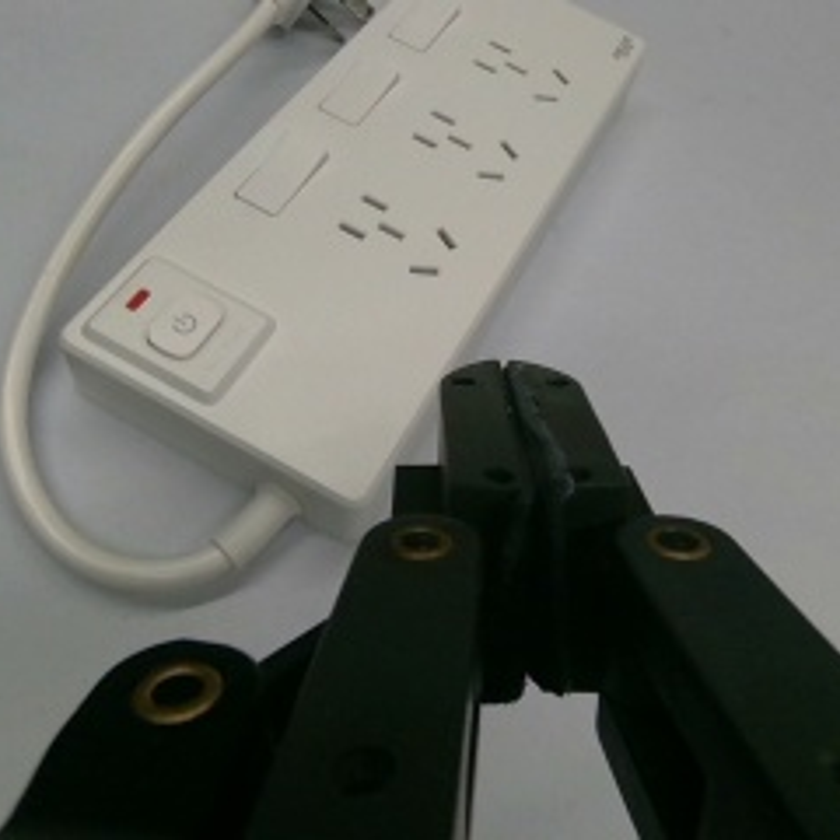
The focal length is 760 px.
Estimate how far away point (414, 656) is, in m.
0.061
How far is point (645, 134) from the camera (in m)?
0.290
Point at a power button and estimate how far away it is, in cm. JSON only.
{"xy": [187, 323], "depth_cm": 18.5}
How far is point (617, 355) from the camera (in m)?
0.239
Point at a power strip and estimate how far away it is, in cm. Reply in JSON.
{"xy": [278, 327], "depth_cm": 19.2}
